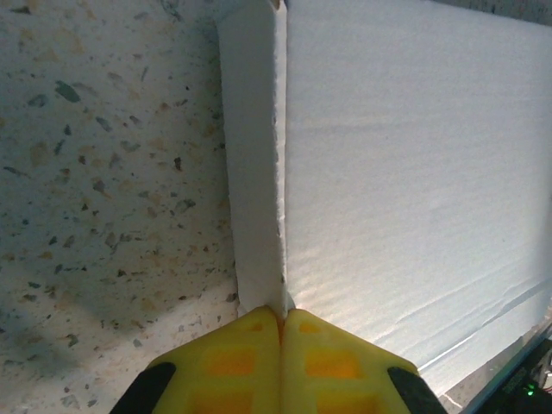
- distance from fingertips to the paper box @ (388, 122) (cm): 6.4
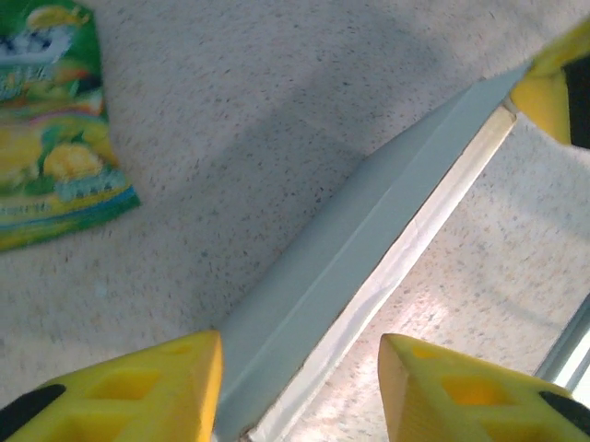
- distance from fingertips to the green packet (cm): 19.8
